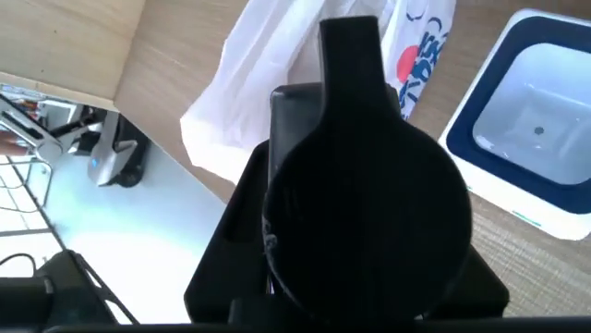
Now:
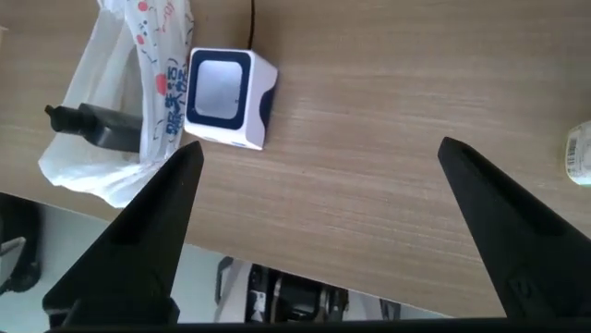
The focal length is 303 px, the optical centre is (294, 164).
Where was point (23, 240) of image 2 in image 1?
[135, 143]
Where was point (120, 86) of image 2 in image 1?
[306, 36]
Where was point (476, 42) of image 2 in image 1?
out of view
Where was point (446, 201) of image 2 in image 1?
out of view
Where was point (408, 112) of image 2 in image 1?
out of view
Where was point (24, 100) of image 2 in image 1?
[175, 20]
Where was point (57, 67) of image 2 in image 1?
out of view
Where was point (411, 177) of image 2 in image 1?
out of view
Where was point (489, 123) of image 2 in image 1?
out of view
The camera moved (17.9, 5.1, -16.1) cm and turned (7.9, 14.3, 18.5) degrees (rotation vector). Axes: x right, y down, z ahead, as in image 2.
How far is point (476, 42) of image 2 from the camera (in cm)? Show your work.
In image 1: out of view, so can't triangulate
Estimated depth ≈ 31.2 cm
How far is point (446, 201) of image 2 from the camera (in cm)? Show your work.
In image 1: out of view, so can't triangulate
Estimated depth ≈ 30.6 cm
